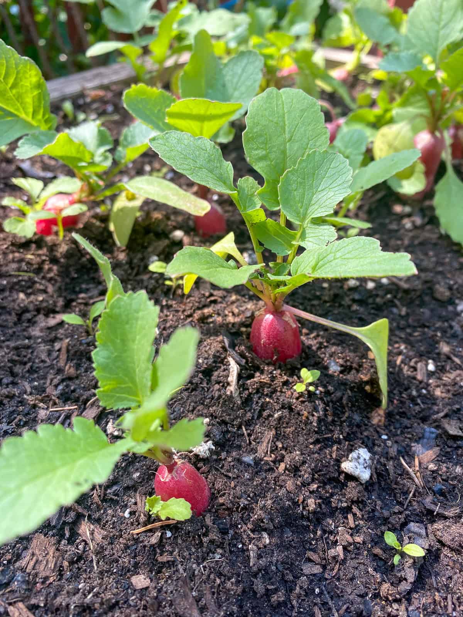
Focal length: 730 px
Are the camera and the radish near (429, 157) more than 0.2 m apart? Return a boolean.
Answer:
True
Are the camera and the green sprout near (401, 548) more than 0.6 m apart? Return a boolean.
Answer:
False
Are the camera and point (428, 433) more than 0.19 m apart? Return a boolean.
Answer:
True
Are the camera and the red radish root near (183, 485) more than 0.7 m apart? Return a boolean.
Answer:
False
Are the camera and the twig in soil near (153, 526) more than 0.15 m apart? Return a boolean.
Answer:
True
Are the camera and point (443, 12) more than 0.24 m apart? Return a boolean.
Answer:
True
